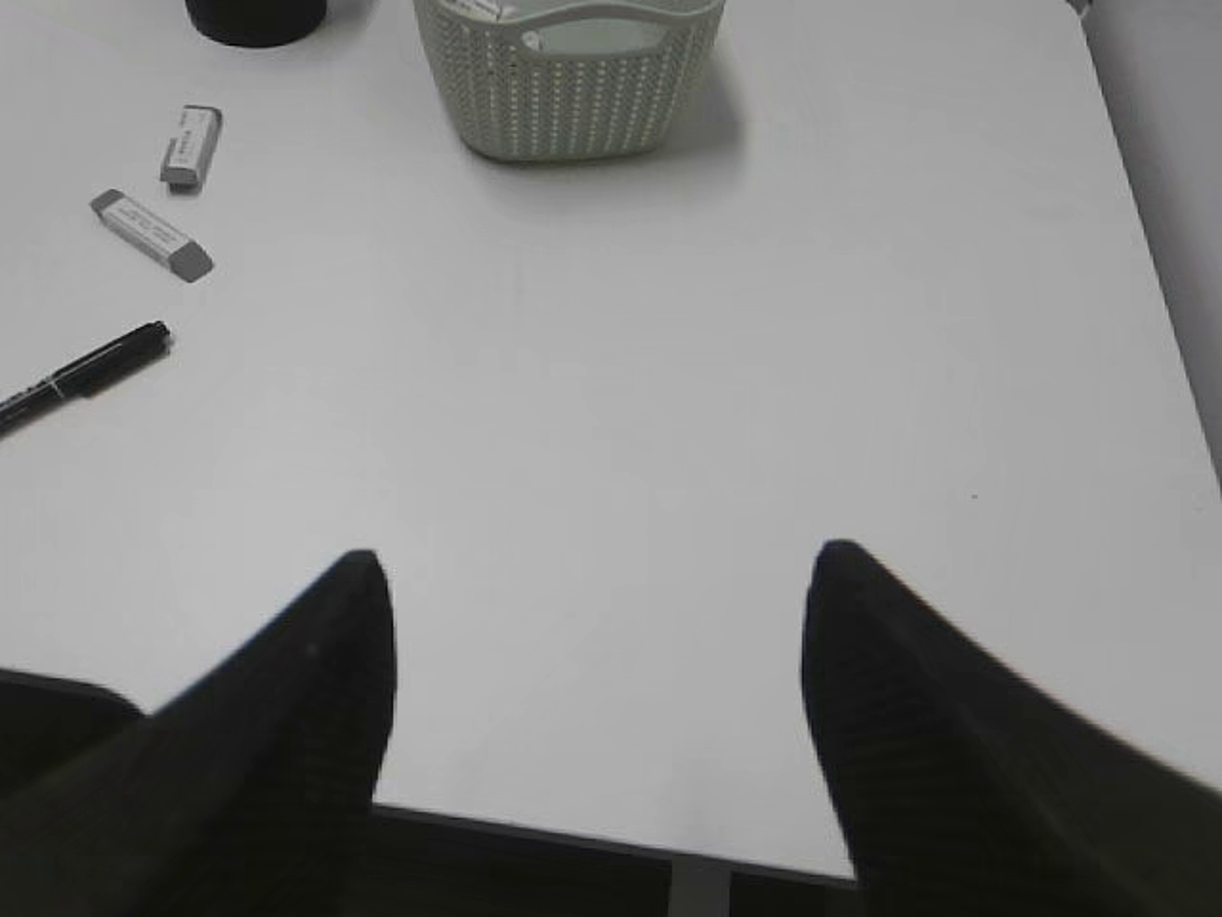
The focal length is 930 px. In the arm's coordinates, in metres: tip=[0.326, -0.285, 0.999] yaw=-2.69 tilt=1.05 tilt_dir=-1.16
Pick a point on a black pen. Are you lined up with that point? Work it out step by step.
Black pen: pixel (142, 344)
Spot straight below the gripper: (556, 906)
Error right in the picture ≈ -0.177 m
Error up in the picture ≈ 0.213 m
Picture right, in the arm's axes = (cos(yaw), sin(yaw)) = (cos(-2.69), sin(-2.69)) = (-0.900, -0.436)
Picture up, in the arm's axes = (-sin(yaw), cos(yaw)) = (0.436, -0.900)
Move = error right · picture right + error up · picture up = -0.177 · (-0.900, -0.436) + 0.213 · (0.436, -0.900) = (0.252, -0.115) m
New position = tip + move = (0.326, -0.285) + (0.252, -0.115) = (0.578, -0.400) m
Length of the move = √(0.252² + (-0.115)²) = 0.277 m
Lined up (within 0.02 m)? 0.277 ≥ 0.02, so no
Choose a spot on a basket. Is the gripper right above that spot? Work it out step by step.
Basket: pixel (545, 81)
Spot straight below the gripper: (556, 906)
Error right in the picture ≈ -0.011 m
Error up in the picture ≈ 0.339 m
Picture right, in the arm's axes = (cos(yaw), sin(yaw)) = (cos(-2.69), sin(-2.69)) = (-0.900, -0.436)
Picture up, in the arm's axes = (-sin(yaw), cos(yaw)) = (0.436, -0.900)
Move = error right · picture right + error up · picture up = -0.011 · (-0.900, -0.436) + 0.339 · (0.436, -0.900) = (0.158, -0.300) m
New position = tip + move = (0.326, -0.285) + (0.158, -0.300) = (0.484, -0.585) m
Length of the move = √(0.158² + (-0.300)²) = 0.339 m
Lined up (within 0.02 m)? 0.339 ≥ 0.02, so no
